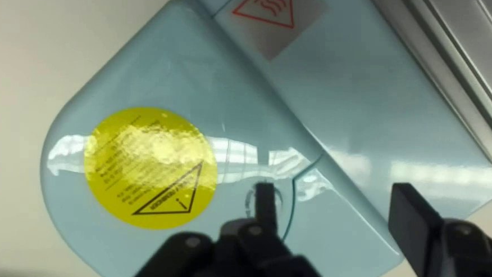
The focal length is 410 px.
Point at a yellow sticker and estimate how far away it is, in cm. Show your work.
Position in the image: (151, 168)
Endpoints: (83, 168), (217, 168)
Apparent size = 217 - 83 = 134 px
True size ≈ 6.5 cm
Distance = focal length · true size / apparent size = 410 · 6.5 / 134 = 19.9 cm
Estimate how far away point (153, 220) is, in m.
0.211
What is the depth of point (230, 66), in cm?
18.1
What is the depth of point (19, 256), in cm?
46.4
